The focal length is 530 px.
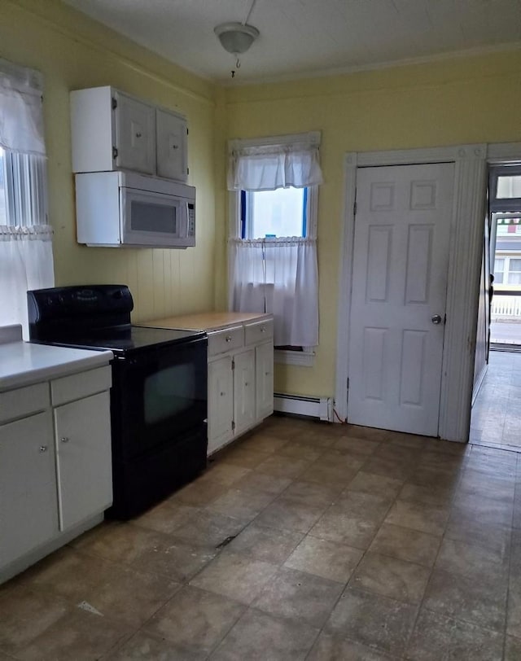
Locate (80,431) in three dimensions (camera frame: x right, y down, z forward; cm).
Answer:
(-78, 44, 228)

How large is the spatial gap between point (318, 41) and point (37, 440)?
2.82 meters

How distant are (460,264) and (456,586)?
2166mm

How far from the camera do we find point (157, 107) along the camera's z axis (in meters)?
3.04

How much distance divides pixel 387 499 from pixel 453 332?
137 cm

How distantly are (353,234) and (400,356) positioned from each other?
96 cm

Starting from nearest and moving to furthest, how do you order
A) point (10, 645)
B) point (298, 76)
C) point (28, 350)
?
point (10, 645) < point (28, 350) < point (298, 76)

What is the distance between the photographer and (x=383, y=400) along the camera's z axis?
394cm

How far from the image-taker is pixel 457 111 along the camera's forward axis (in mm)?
3482

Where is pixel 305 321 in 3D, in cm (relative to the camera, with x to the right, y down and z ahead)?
(35, -7, 405)

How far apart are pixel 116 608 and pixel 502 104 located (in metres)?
3.53

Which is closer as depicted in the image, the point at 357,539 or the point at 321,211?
the point at 357,539

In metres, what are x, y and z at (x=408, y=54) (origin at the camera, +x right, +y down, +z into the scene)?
(0.97, -1.82, 3.46)

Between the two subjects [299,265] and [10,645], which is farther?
[299,265]

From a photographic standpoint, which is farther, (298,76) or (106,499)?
(298,76)

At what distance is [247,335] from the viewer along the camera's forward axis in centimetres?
360

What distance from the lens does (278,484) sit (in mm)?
3021

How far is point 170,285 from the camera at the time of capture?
3771 mm

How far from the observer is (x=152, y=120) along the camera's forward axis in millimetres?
3004

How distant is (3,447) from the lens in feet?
6.37

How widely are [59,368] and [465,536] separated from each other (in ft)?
6.54

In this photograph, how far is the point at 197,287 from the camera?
4105 mm

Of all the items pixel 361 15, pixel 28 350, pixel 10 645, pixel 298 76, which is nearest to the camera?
pixel 10 645
